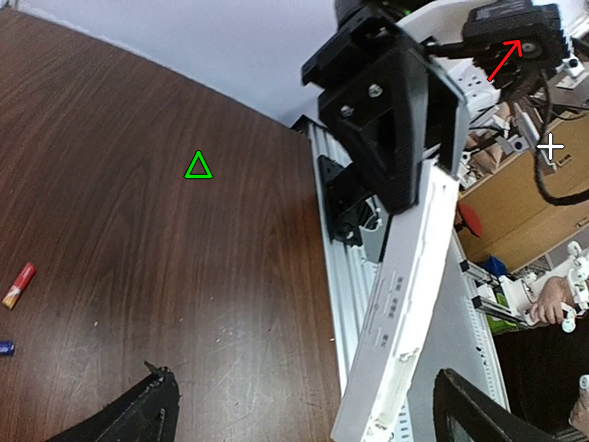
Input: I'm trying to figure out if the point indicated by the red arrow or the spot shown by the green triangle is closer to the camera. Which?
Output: The point indicated by the red arrow.
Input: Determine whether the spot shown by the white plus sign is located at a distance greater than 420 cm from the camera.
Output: no
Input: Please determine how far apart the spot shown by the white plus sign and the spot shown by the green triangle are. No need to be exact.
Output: The distance is about 296 cm.
